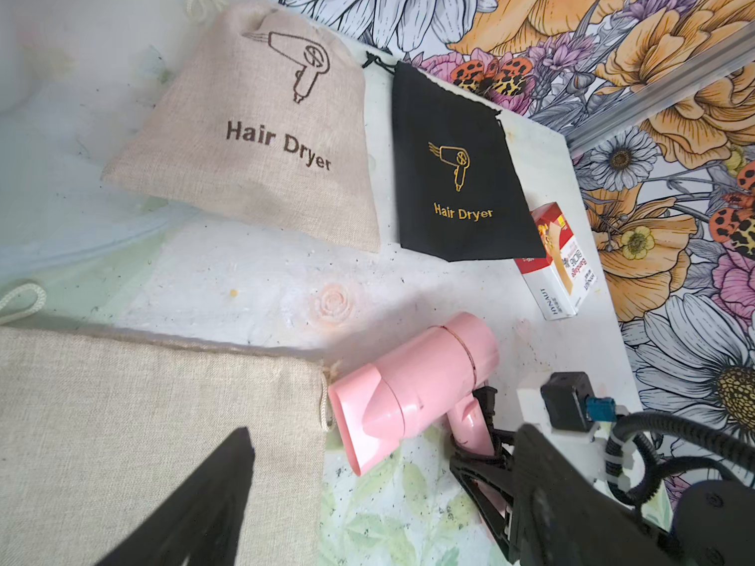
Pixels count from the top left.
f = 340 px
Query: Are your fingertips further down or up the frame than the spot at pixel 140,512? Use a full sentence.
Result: The fingertips are further up in the frame.
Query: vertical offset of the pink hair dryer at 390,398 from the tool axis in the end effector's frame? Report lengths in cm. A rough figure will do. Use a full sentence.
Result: The up/down move of the end effector in its own frame that lines it up with the pink hair dryer at 390,398 is 12 cm down.
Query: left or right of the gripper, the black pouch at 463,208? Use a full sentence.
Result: With the gripper as reference, the black pouch at 463,208 sits to the right.
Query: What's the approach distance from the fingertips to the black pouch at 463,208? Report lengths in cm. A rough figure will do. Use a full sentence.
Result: The axial distance from the jaws to the black pouch at 463,208 is 37 cm.
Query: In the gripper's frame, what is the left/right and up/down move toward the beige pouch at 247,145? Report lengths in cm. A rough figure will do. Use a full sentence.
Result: In the end effector's frame, pointing the fingers straight at the beige pouch at 247,145 calls for a shift of 10 cm to the left and 5 cm up.
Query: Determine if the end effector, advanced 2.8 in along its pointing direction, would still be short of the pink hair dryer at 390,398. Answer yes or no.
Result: yes
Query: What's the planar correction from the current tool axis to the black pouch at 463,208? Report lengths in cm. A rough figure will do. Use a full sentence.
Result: To center the black pouch at 463,208 on the tool axis, the gripper moves 10 cm to the right and 6 cm down.
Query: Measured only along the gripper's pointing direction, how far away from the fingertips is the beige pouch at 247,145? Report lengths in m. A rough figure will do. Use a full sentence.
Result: The forward distance from the fingertips along the approach axis to the beige pouch at 247,145 is 0.18 m.
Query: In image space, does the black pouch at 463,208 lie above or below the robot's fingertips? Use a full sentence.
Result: The black pouch at 463,208 appears above the robot's fingertips in the picture.
